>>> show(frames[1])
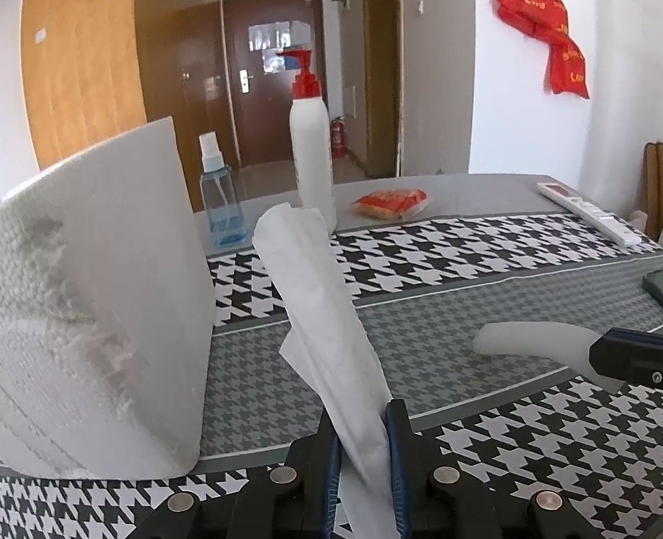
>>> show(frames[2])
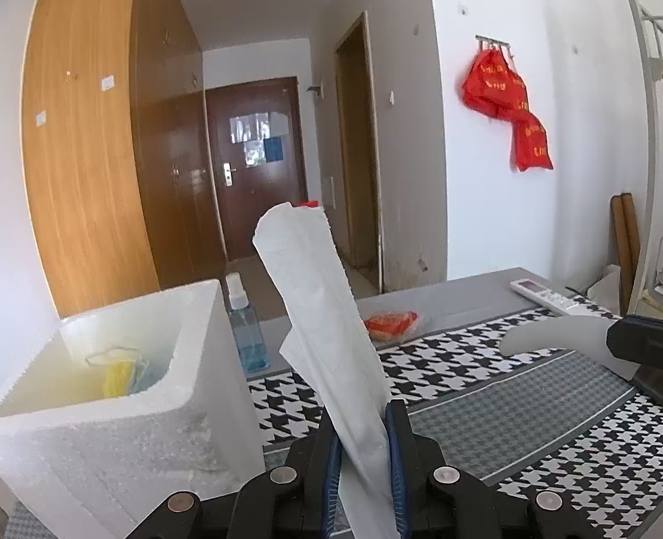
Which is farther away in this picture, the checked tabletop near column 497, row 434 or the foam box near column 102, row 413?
checked tabletop

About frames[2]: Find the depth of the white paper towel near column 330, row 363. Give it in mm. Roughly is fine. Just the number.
101

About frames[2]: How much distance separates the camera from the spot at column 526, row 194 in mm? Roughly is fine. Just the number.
1470

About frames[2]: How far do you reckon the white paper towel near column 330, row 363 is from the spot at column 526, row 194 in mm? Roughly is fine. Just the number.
1730

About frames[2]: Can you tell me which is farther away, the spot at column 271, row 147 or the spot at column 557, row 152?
spot at column 271, row 147

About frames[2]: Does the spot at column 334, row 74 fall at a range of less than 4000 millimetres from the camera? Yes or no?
yes

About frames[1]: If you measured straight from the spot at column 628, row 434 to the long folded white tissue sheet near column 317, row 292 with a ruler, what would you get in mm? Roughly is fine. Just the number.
209

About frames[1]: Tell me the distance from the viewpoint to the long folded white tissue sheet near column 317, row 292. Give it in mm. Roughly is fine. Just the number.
108

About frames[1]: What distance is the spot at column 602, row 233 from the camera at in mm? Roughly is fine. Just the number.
348

